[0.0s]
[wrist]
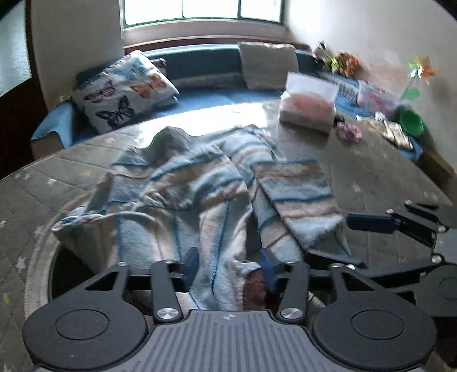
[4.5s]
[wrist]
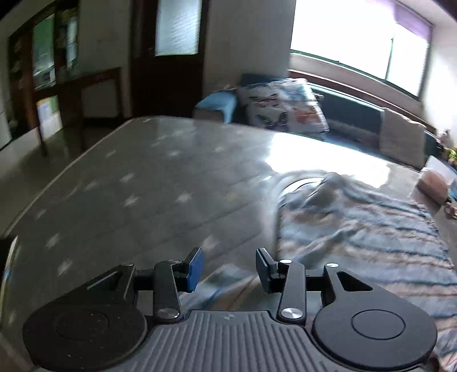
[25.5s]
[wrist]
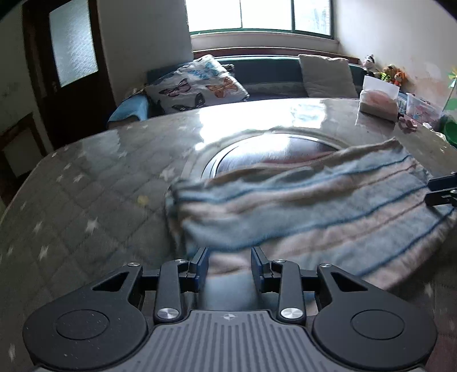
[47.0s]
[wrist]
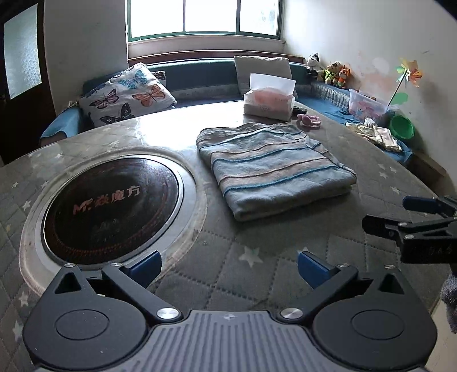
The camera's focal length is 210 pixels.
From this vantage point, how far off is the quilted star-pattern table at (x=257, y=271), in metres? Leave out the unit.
0.202
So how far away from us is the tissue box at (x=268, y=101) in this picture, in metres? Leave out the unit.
0.492
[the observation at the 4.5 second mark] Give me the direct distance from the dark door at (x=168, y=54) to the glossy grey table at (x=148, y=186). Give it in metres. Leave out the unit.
2.231
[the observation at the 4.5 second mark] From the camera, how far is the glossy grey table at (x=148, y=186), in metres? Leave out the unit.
0.354
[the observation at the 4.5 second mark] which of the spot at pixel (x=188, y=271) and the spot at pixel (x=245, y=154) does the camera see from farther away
spot at pixel (x=245, y=154)
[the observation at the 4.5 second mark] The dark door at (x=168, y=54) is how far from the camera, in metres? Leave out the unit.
1.845
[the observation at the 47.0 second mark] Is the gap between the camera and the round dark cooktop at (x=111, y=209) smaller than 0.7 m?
Yes.
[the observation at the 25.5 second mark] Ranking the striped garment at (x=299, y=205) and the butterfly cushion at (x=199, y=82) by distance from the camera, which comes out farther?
butterfly cushion
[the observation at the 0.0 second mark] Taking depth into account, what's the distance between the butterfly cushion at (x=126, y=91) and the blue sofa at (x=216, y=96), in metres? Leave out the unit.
0.693
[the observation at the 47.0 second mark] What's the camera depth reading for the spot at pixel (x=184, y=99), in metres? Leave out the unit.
1.713
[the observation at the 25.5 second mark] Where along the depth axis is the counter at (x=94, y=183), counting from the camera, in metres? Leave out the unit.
0.302
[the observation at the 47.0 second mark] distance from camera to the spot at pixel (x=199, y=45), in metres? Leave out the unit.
2.041
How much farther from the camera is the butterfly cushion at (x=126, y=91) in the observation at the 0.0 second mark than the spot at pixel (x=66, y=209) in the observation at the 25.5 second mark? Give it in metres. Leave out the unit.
0.846
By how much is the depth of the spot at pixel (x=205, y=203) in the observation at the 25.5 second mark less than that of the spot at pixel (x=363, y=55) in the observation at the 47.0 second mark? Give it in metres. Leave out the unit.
1.197
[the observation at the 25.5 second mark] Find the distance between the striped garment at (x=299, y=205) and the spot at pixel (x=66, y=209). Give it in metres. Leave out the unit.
0.335
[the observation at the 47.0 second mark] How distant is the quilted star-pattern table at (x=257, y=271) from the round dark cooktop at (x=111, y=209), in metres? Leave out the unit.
0.210
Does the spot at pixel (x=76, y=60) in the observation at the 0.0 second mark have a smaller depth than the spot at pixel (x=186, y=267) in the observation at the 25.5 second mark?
No.
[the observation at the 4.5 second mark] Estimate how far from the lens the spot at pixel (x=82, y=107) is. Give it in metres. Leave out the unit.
2.072
